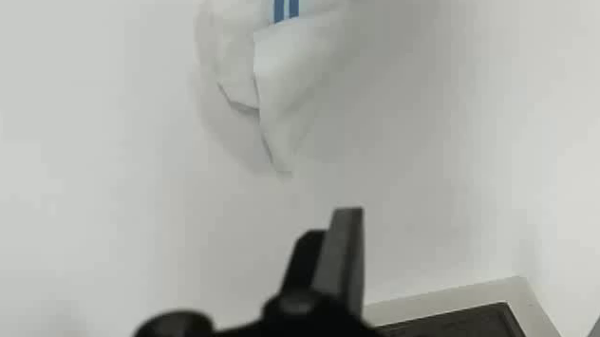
How far is the round table at (51, 147) from where the picture was taken?
1: 78.9 cm
2: 38.7 cm
=> 1
How far is the cloth at (287, 43) from where the picture was taken?
1: 143.4 cm
2: 305.2 cm
3: 31.7 cm
4: 67.4 cm
=> 4
How far is the spot at (373, 190) from where the picture was taken?
1: 51.7 cm
2: 80.1 cm
=> 2
